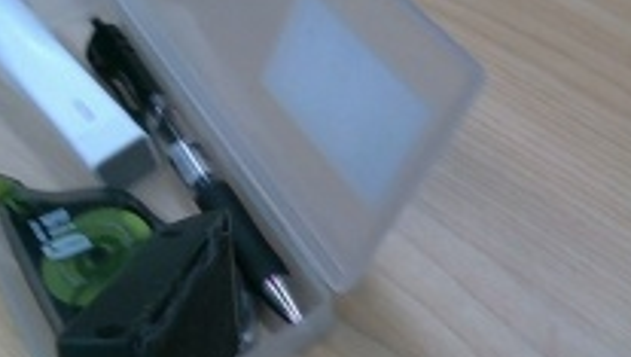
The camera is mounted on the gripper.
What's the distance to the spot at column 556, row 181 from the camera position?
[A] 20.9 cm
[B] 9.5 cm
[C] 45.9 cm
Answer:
[A]
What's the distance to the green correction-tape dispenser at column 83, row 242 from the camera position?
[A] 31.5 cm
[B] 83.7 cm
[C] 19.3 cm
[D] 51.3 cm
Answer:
[C]
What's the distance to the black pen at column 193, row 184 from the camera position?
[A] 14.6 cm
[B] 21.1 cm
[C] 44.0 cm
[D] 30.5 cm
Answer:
[B]
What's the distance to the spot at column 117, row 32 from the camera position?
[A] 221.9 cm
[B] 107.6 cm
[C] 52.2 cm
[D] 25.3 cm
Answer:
[D]
